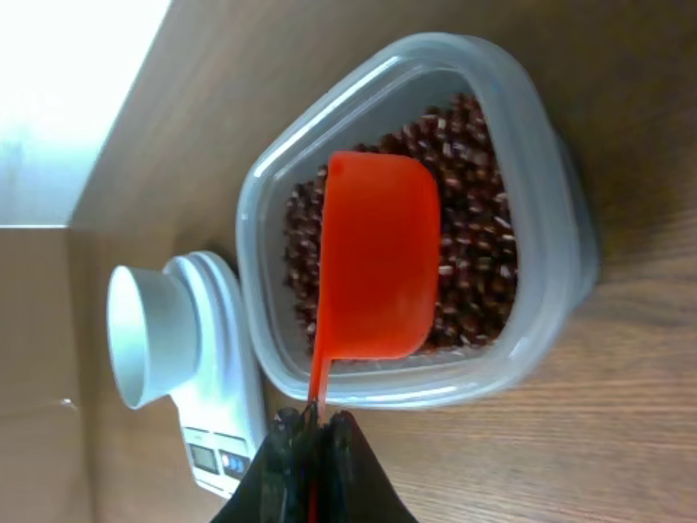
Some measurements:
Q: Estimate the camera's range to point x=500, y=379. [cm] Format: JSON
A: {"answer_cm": 13.5}
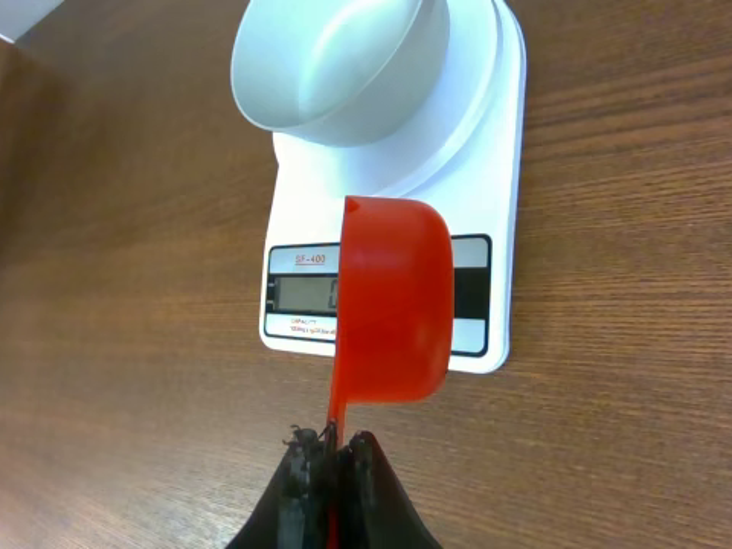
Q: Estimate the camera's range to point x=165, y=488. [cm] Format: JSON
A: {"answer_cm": 34.4}
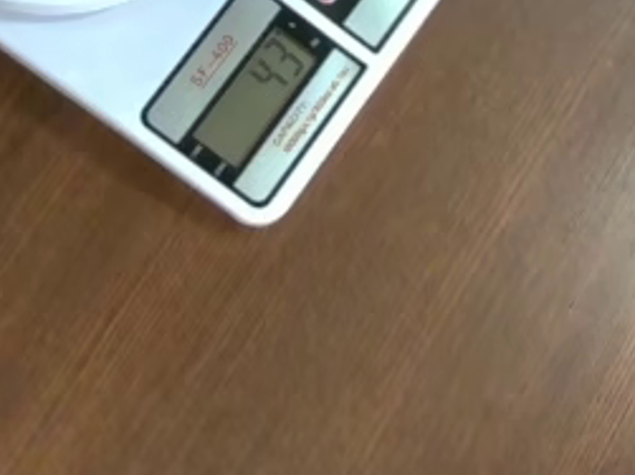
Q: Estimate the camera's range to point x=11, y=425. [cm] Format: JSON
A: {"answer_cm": 29.0}
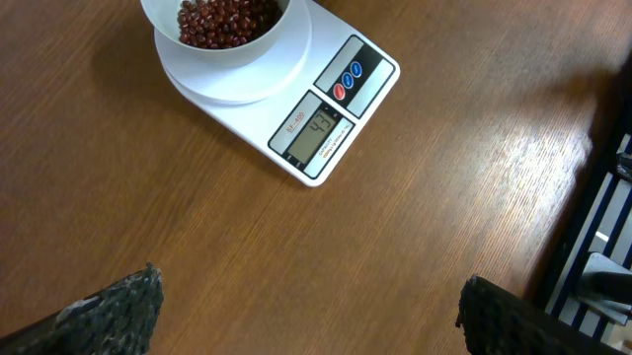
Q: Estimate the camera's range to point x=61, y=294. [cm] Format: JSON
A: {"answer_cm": 28.3}
